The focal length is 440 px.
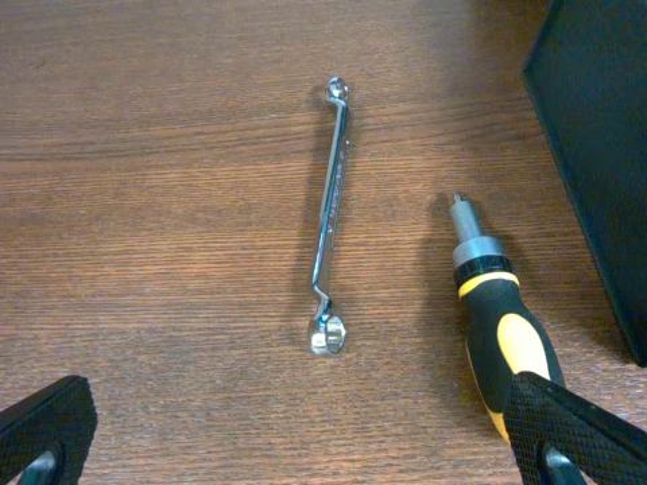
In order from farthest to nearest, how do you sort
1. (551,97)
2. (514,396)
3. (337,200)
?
(551,97)
(337,200)
(514,396)

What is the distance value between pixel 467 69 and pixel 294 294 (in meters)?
0.18

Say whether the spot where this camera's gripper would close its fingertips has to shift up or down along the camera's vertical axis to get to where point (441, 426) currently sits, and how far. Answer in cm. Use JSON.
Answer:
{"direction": "down", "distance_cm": 4.0}

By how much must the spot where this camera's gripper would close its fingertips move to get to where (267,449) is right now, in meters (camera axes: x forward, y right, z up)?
(0.079, -0.017, -0.049)

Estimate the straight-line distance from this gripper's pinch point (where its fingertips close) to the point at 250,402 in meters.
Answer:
0.10

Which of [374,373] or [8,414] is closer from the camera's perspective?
[8,414]

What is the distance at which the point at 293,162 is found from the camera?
0.25 metres

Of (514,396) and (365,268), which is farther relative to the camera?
(365,268)

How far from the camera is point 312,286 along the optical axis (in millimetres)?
208

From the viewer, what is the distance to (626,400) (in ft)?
0.59

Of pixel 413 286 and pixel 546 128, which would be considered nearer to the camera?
pixel 413 286

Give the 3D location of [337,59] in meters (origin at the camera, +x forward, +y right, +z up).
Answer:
(0.287, 0.009, 0.120)

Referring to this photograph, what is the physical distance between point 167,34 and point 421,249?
0.791 feet

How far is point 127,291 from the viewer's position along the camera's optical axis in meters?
0.21

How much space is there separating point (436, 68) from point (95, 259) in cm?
23.1

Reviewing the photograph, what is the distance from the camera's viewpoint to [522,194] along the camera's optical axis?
229 millimetres

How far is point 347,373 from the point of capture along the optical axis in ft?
0.61

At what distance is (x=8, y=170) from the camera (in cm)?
25.1

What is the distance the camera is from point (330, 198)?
0.742 ft

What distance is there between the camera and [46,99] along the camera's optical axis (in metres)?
0.28

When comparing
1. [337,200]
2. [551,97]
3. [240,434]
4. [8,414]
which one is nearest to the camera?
[8,414]

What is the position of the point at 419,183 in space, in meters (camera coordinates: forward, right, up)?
(0.235, 0.051, 0.031)

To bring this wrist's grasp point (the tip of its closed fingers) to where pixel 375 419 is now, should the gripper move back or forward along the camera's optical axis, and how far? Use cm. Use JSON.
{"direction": "forward", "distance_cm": 8.3}

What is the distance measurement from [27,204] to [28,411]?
0.687 ft

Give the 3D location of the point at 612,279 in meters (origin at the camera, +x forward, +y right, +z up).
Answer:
(0.200, 0.129, -0.017)

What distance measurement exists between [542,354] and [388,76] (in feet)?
0.63

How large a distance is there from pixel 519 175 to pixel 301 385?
15.6 cm
